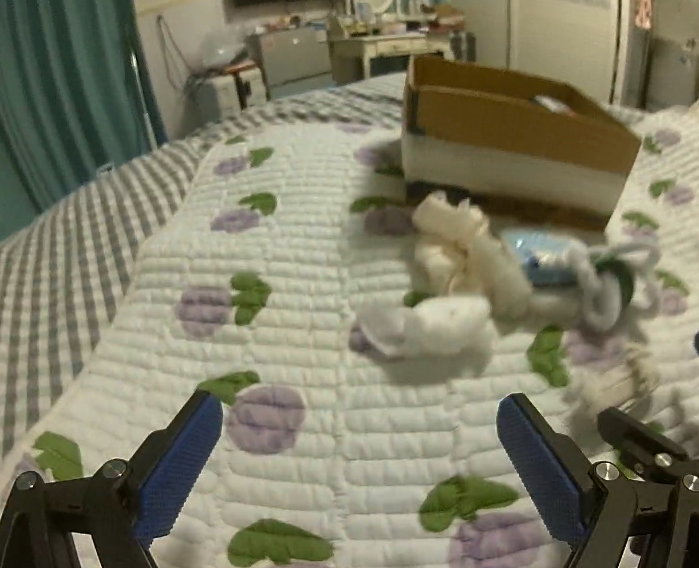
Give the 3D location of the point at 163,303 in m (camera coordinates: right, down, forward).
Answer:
(-0.140, 0.014, 0.240)

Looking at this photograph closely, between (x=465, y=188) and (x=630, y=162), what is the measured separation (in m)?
0.163

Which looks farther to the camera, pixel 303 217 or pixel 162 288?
pixel 303 217

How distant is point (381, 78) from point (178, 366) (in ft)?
2.295

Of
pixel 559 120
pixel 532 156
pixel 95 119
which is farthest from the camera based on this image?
pixel 95 119

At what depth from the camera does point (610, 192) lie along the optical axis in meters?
0.255

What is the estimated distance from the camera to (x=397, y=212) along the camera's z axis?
0.298 m

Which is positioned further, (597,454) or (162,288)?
(162,288)

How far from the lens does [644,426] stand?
0.099 metres

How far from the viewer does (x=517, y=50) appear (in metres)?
1.892

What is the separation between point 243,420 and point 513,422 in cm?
14.6

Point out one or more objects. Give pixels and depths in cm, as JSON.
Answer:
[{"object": "open brown cardboard box", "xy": [520, 125], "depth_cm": 23.2}, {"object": "pale blue packet", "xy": [543, 256], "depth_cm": 22.1}, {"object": "small white fluffy roll", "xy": [446, 328], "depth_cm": 18.5}, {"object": "bunched cream cloth", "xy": [454, 251], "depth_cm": 22.7}]

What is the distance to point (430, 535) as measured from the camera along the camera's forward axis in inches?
5.26

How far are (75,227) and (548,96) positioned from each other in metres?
0.586

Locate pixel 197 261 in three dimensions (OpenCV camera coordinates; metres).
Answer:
(-0.121, -0.018, 0.264)

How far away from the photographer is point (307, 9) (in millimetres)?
1697

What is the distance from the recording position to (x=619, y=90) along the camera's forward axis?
1443 mm

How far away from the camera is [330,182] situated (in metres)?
0.334
